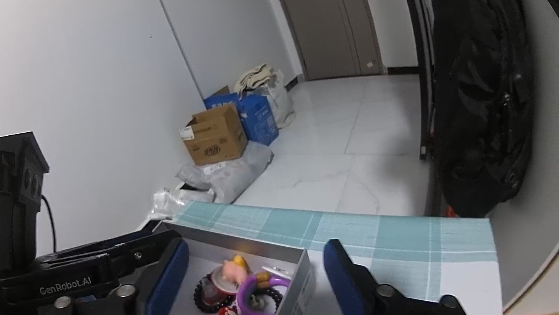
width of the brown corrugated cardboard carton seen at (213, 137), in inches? roughly 12in
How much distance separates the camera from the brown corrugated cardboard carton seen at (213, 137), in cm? I'd say 108cm.
